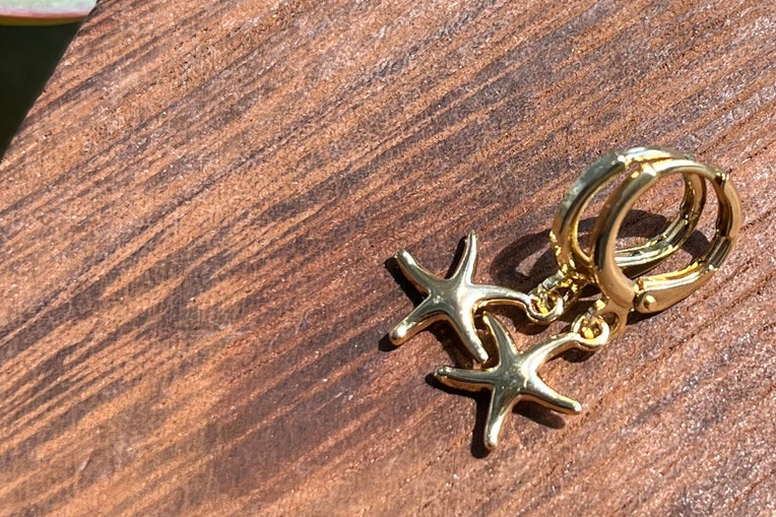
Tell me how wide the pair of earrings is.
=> 11 mm
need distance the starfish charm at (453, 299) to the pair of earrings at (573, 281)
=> 11 mm
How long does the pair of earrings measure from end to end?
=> 30 mm
